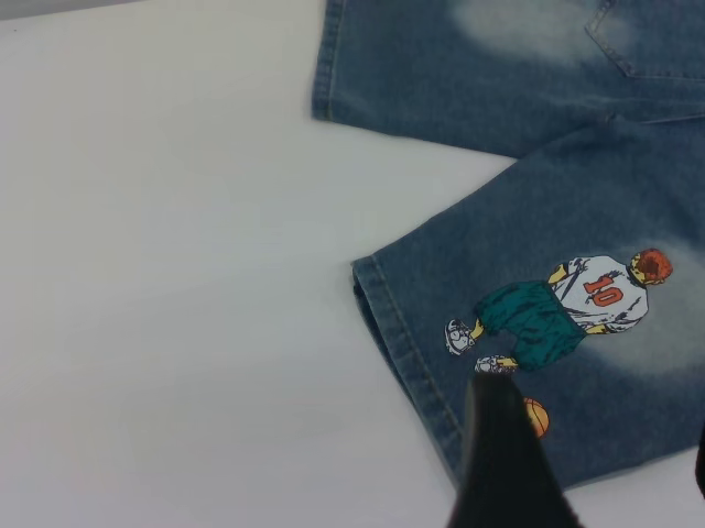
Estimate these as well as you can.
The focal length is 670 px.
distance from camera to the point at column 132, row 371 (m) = 0.457
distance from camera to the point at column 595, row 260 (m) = 0.483
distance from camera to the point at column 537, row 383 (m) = 0.440
